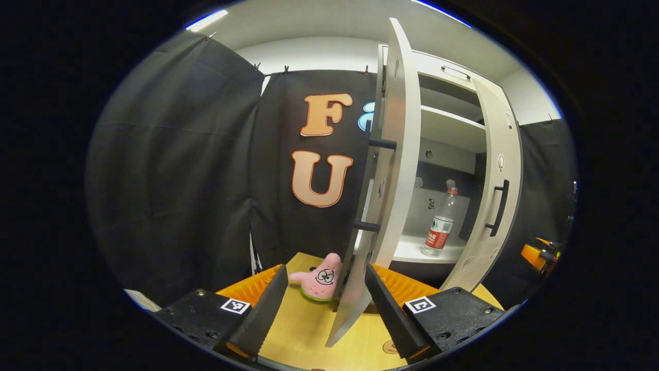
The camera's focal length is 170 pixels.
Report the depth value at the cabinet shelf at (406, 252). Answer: around 15.7in
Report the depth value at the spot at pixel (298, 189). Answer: around 32.8in
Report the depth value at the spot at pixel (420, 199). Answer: around 23.9in
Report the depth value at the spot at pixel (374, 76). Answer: around 29.1in
